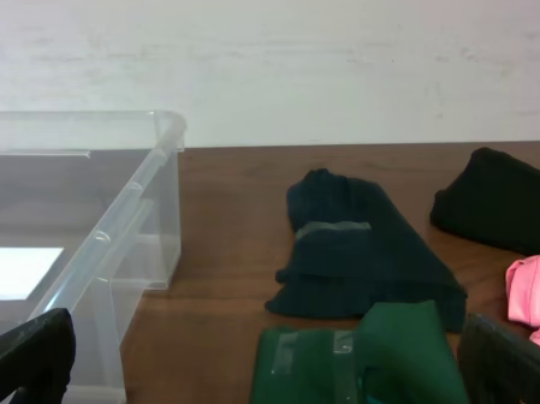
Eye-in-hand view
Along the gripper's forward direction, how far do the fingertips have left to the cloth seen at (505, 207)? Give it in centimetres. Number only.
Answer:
28.0
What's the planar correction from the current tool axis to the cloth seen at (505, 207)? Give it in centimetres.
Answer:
right 23.8; down 9.6
